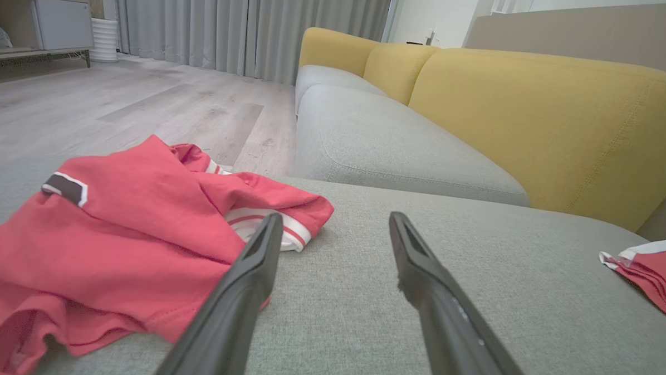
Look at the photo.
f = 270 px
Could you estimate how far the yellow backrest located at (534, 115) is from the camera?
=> 0.75 m
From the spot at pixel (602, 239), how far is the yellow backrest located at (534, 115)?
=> 0.47 m
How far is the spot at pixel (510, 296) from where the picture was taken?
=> 0.23 m
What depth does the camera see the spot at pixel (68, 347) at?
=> 0.13 m
